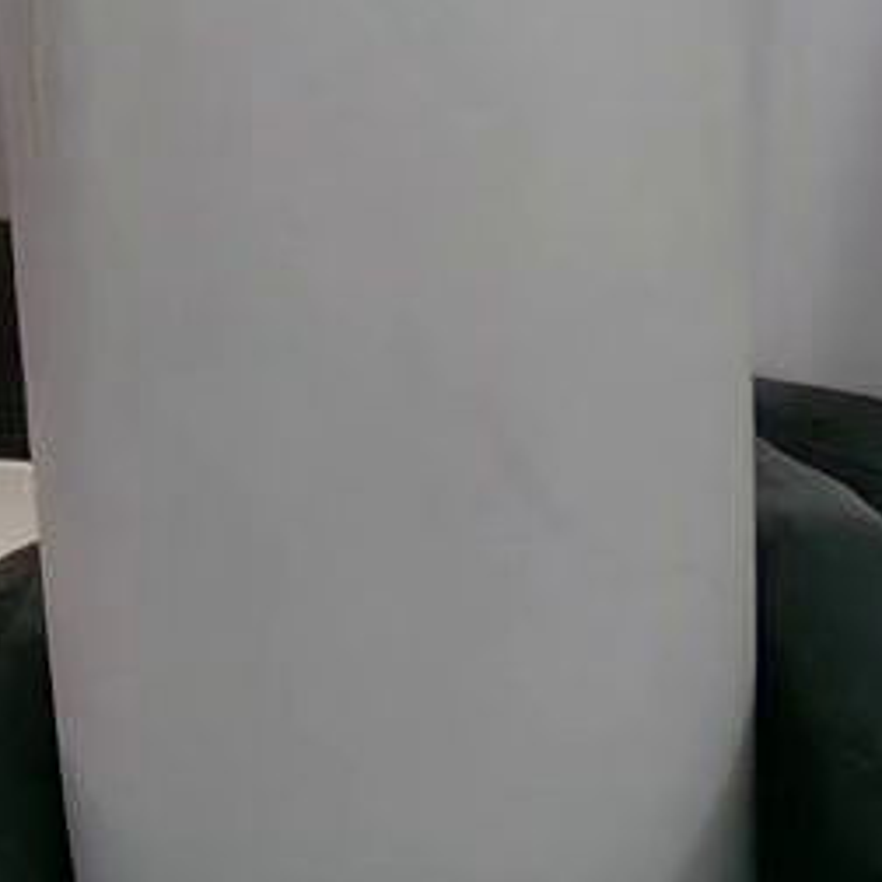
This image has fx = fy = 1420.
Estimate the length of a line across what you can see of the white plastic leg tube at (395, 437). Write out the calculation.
Actual size ≈ 3.2 cm
Endpoints: (36, 437), (747, 437)
Size in pixels = 747 - 36 = 711 px
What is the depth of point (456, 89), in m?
0.058
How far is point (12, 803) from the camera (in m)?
0.064
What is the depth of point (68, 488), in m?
0.065
